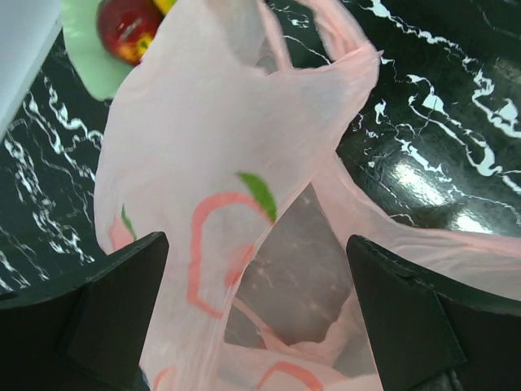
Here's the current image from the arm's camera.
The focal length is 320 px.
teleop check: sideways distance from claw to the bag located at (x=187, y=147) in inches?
left: 1.8 inches
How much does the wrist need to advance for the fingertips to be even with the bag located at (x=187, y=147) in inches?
2.9 inches
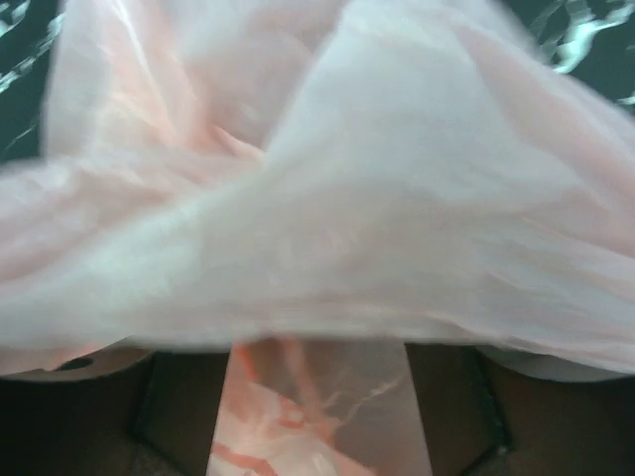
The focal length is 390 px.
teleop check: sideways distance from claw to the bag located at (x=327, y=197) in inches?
right: 0.2 inches
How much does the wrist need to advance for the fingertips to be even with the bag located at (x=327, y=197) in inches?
2.6 inches
